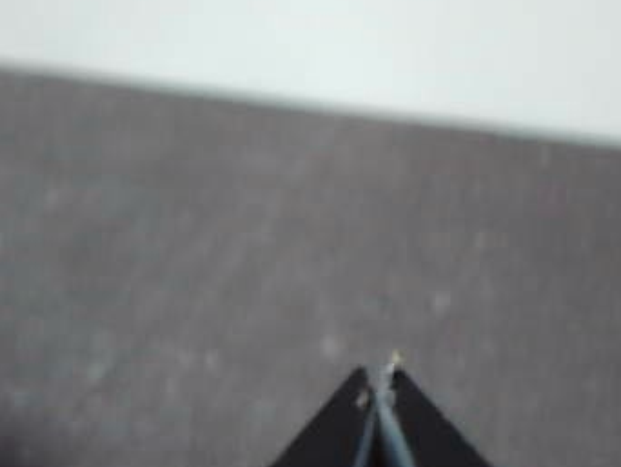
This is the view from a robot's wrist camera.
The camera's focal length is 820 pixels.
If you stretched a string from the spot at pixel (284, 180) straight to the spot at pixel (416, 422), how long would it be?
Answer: Somewhere around 59.8 cm.
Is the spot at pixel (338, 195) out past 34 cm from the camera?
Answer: yes
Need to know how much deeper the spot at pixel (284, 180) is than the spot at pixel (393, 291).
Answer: Close to 12.4 cm.
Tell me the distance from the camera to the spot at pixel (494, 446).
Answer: Close to 46.2 cm.
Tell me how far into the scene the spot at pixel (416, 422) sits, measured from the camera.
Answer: Looks like 10.7 cm.
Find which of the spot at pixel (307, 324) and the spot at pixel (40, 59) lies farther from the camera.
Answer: I think the spot at pixel (40, 59).
